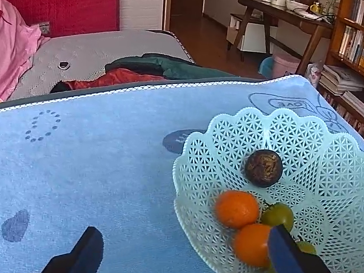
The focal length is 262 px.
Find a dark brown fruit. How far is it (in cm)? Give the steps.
Location: (263, 168)
Edges: (244, 165), (282, 171)
Apparent size = sqrt((282 - 244)^2 + (171 - 165)^2) = 38 px
Actual size ≈ 4.1 cm
Depth = focal length * actual size / apparent size = 262 * 4.1 / 38 = 28.3 cm
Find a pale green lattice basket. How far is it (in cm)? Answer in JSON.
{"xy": [350, 177], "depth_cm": 24.8}
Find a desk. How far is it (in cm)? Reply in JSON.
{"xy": [285, 15], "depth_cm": 159.7}
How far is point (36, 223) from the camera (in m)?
0.216
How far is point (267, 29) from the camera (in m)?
2.491
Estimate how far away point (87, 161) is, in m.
0.285
